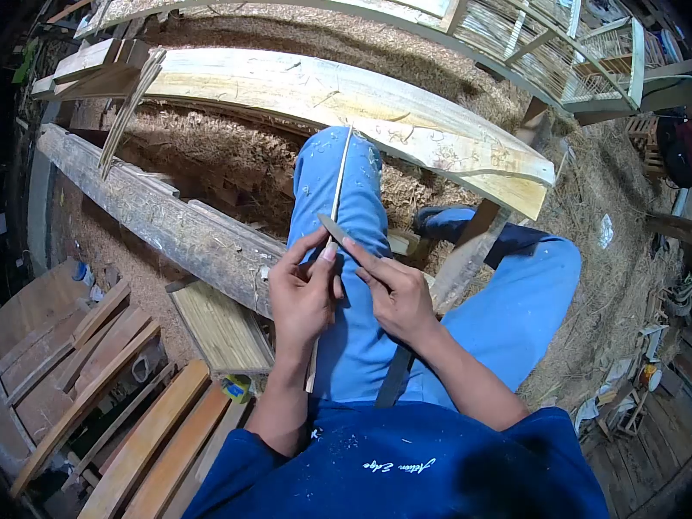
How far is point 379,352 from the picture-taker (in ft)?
1.124

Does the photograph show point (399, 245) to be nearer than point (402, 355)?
No

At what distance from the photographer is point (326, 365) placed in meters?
0.342

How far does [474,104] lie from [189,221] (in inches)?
36.62

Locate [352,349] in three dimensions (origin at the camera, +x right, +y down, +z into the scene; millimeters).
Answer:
(8, 117, 332)

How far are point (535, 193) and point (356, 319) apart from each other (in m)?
0.364

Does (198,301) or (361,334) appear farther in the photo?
(198,301)

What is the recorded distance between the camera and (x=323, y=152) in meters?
0.323

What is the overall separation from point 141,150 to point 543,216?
6.578 feet

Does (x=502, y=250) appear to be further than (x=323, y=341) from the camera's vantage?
Yes

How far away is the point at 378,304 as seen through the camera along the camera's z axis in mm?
319

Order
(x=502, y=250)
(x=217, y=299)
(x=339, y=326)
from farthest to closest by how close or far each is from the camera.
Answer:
(x=217, y=299)
(x=502, y=250)
(x=339, y=326)

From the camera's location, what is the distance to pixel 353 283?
32.5cm

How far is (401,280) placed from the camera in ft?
0.979

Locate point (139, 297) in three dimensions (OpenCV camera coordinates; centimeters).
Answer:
(-123.5, 22.0, 122.5)

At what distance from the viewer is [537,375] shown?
3.420 feet

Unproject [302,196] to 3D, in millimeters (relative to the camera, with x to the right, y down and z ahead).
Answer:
(-58, -83, 341)

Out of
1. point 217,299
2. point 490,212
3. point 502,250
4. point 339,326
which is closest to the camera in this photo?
point 339,326

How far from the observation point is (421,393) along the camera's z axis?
0.344 metres

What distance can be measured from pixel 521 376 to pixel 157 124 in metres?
1.507

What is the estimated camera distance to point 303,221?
0.336 metres

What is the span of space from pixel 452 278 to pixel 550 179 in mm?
283

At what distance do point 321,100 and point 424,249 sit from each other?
0.628m
